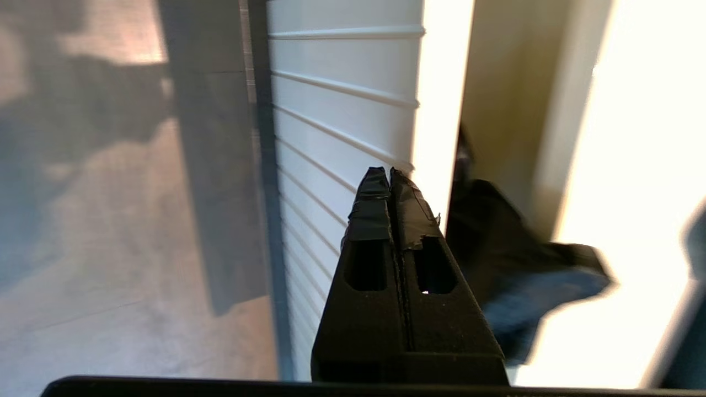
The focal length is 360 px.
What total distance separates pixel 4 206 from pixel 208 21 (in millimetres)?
317

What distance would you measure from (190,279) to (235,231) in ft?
0.326

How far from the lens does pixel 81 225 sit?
44.3cm

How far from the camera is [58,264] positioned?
44.6 centimetres

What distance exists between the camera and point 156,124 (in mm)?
446

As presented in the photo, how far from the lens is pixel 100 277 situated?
1.562ft

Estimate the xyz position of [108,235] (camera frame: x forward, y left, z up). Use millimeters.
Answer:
(463, 324, -48)

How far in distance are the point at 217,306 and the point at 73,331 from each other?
0.189m

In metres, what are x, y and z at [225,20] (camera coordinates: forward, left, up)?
(0.441, 0.162, 0.224)

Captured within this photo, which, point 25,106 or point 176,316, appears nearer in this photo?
point 25,106

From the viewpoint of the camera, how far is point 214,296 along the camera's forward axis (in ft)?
1.874

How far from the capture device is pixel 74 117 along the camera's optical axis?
40.3cm

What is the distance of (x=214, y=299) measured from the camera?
573mm

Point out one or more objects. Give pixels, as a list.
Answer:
- umbrella (496, 243)

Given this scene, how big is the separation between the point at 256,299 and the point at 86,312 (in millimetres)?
239

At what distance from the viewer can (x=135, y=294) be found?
1.661 ft
